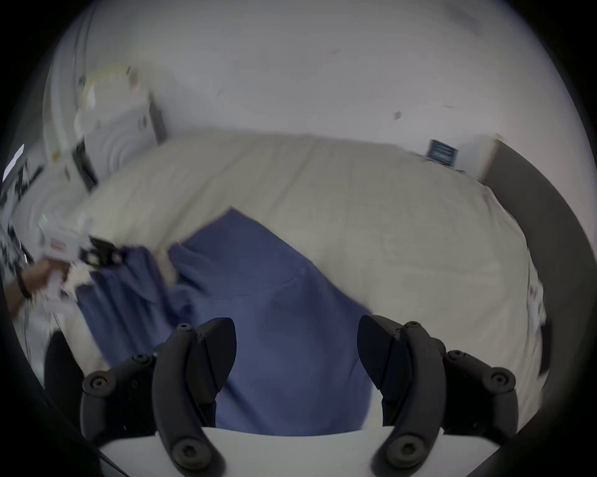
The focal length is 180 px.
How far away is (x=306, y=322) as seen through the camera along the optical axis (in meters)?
0.205

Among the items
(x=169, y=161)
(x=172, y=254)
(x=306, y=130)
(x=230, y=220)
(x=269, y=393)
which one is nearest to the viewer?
(x=269, y=393)

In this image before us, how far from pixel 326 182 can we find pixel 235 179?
23.1 cm

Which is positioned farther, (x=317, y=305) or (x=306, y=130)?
(x=306, y=130)

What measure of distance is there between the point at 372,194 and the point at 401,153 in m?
0.460

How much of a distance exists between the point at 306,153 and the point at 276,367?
58.3 cm

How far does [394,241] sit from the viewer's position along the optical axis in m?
0.303

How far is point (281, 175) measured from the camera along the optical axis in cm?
43.8

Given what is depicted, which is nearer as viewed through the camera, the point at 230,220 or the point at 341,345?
the point at 341,345

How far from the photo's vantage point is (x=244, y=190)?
39.0 cm

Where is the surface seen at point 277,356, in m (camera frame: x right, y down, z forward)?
(-0.024, 0.136, 0.175)

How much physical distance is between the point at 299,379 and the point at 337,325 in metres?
0.083

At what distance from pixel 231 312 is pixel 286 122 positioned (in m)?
0.978

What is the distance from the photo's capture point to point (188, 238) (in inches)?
11.48

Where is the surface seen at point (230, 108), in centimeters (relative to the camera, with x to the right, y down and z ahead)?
(-41.6, -80.2, 83.9)

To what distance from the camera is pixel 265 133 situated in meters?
0.783

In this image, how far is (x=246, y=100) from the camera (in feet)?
2.593

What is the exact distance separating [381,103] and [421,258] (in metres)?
0.795

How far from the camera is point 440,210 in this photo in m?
0.379

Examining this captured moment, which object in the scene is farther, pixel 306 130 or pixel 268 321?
pixel 306 130

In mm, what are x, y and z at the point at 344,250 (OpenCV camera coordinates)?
(77, 19, 288)

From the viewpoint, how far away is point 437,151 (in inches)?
26.43

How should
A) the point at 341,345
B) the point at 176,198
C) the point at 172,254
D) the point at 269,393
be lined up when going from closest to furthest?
the point at 269,393
the point at 341,345
the point at 172,254
the point at 176,198
